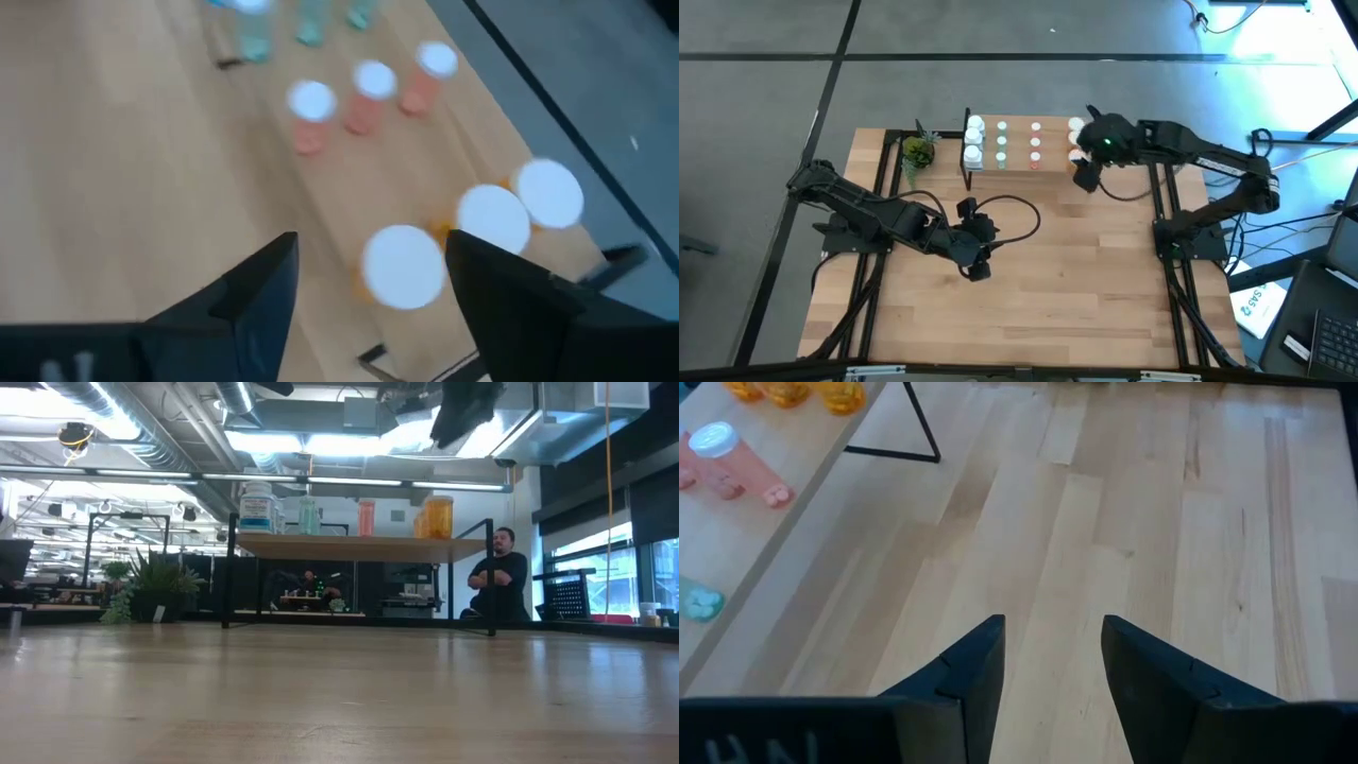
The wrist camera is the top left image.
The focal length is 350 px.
How far forward until the jaws are level with the orange bottles at (490, 217)? 8.8 cm.
hmm, the orange bottles at (490, 217)... left of my hand or right? Right.
